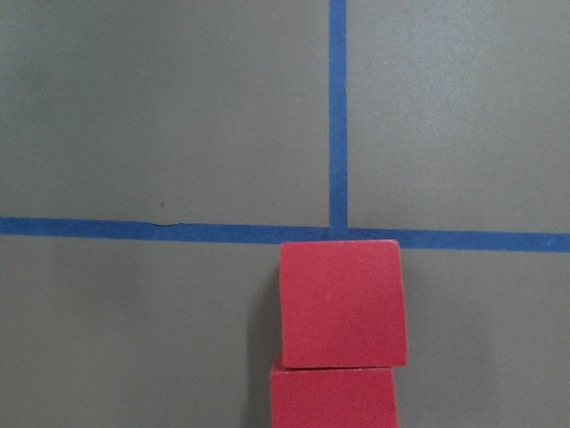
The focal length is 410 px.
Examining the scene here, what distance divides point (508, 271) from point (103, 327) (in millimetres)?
216

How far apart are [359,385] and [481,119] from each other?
15.6cm

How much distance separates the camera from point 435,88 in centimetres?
23.0

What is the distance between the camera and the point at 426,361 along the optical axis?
209 mm

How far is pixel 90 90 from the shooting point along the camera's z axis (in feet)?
0.796

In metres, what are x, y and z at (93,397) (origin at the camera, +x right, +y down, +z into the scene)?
(-0.101, 0.097, 0.216)

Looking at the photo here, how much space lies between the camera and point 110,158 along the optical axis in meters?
0.236

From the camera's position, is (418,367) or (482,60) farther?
(482,60)

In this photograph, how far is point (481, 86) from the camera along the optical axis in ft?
0.751

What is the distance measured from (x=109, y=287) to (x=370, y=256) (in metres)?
0.144

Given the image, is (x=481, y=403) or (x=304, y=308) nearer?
(x=304, y=308)

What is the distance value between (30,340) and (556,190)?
0.294m

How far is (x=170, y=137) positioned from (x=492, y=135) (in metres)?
0.180

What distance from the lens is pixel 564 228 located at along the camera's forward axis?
215 mm

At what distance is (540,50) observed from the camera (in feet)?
0.754

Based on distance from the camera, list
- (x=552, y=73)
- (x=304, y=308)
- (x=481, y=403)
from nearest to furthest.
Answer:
(x=304, y=308) < (x=481, y=403) < (x=552, y=73)

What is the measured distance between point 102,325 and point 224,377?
72 millimetres

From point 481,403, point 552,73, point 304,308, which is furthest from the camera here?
point 552,73

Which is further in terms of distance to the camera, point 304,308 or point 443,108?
point 443,108

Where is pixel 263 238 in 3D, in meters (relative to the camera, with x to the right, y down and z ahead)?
(-0.012, 0.014, 0.223)

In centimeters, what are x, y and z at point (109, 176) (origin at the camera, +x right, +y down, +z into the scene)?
(-10.0, -2.0, 23.4)

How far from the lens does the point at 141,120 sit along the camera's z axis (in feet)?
0.780

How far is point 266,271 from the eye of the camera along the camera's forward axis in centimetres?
22.1
